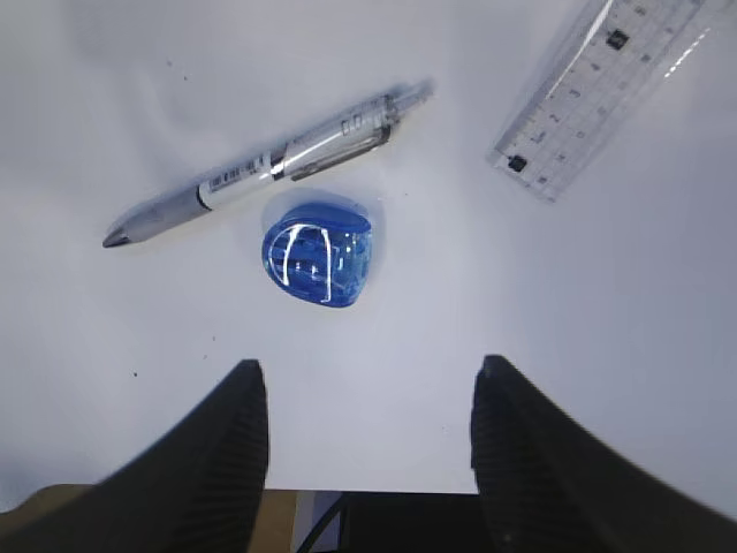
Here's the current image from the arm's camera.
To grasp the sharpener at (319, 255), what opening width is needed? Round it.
about 4 centimetres

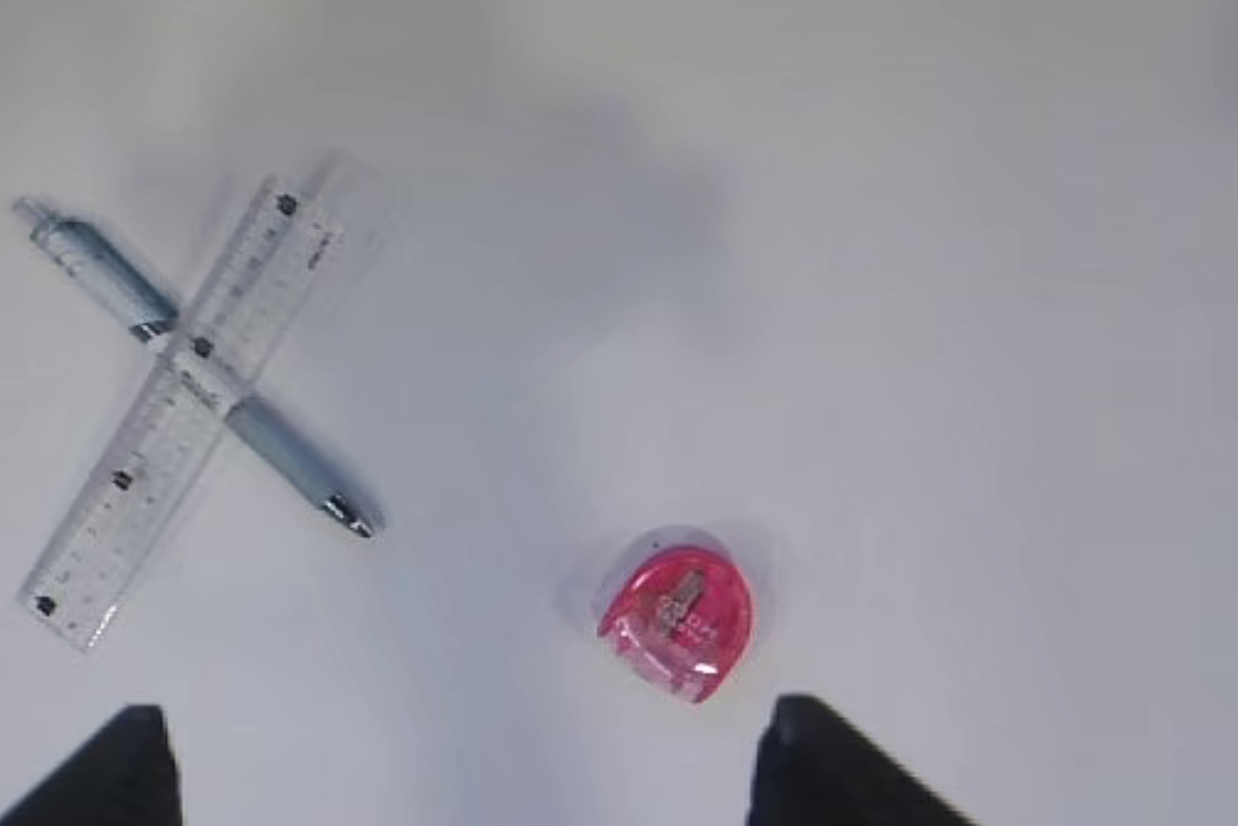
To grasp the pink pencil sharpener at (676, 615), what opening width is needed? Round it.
about 4 centimetres

